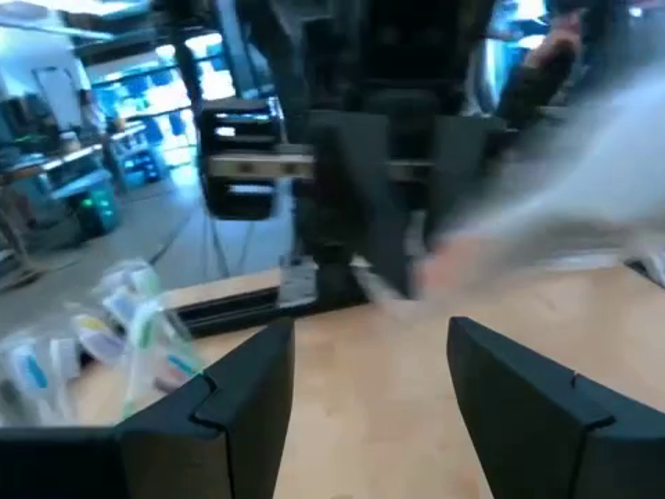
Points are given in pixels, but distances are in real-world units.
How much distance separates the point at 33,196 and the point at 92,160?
78.3cm

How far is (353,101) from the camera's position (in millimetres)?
206

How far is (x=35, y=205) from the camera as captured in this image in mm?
4169

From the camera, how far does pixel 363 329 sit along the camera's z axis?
21.57 inches

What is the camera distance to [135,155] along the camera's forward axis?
4977mm

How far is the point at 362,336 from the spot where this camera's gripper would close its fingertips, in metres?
0.43

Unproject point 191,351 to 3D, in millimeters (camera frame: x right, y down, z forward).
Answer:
(-121, 88, 384)

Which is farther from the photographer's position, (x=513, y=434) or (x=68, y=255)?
(x=68, y=255)

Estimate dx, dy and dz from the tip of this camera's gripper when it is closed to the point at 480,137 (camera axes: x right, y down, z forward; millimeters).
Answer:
(50, -65, 70)

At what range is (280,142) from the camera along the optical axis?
21.1 cm

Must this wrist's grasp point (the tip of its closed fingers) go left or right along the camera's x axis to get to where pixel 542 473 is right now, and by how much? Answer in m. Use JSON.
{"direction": "right", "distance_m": 0.023}

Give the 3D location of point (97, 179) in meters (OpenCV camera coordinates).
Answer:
(-2.442, -0.726, 4.617)

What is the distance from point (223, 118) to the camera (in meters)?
0.20

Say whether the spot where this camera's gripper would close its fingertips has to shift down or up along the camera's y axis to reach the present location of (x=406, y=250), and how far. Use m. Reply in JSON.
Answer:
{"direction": "up", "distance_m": 0.020}

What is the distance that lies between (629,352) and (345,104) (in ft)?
1.25

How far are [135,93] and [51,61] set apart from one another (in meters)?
0.82

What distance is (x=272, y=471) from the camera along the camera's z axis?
84 mm

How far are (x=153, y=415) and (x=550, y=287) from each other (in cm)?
56.3

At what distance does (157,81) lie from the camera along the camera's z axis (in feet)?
16.09

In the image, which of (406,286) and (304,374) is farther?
(304,374)

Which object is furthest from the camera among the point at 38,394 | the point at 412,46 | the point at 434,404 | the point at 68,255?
the point at 68,255

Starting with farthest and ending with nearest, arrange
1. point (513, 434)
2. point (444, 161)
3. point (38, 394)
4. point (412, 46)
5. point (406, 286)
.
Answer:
point (38, 394)
point (412, 46)
point (444, 161)
point (406, 286)
point (513, 434)

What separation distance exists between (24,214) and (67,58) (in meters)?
1.71

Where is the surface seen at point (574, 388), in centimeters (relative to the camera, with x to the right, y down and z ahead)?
(3.7, 2.1, 6.9)

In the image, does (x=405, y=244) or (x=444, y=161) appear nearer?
(x=405, y=244)

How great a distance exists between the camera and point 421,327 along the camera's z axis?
52.6 cm

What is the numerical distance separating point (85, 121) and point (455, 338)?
5544mm
